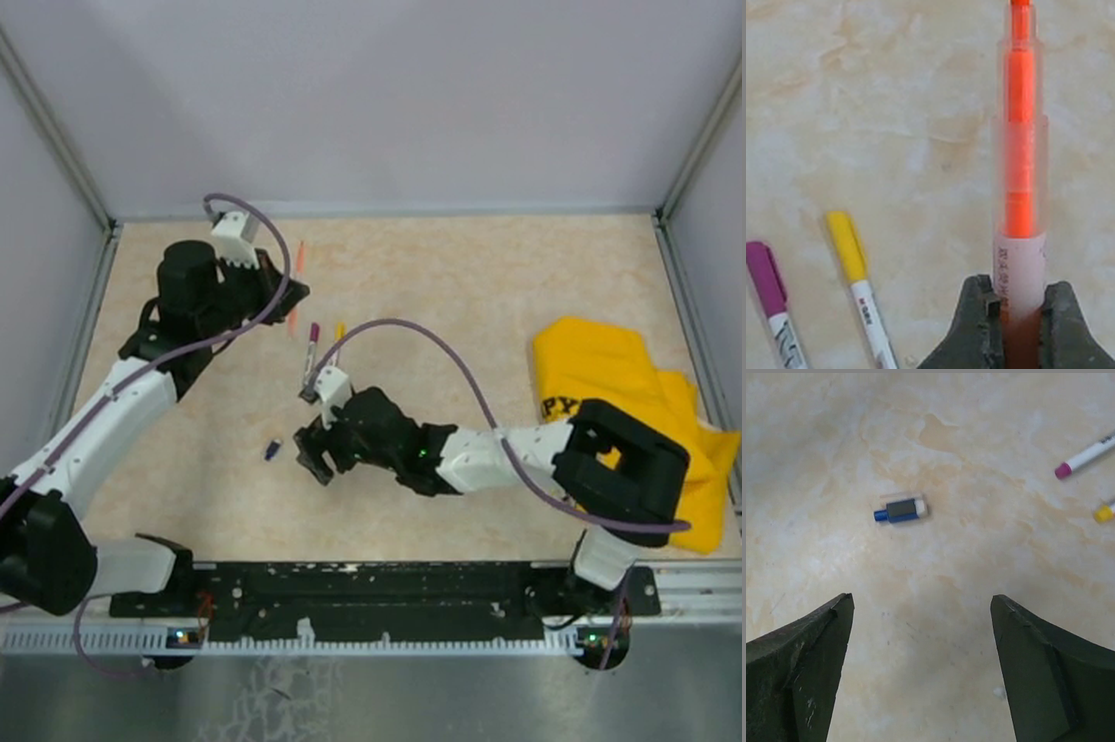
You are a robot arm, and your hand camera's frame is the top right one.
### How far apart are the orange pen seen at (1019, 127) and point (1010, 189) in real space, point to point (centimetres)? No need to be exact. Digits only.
1

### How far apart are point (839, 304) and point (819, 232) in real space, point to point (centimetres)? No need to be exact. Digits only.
4

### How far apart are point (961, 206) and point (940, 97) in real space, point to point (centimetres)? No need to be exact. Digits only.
8

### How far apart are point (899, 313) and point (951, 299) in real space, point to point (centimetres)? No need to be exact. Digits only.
3

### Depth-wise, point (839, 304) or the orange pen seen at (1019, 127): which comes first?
orange pen seen at (1019, 127)

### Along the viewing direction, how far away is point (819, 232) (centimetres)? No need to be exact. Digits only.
39

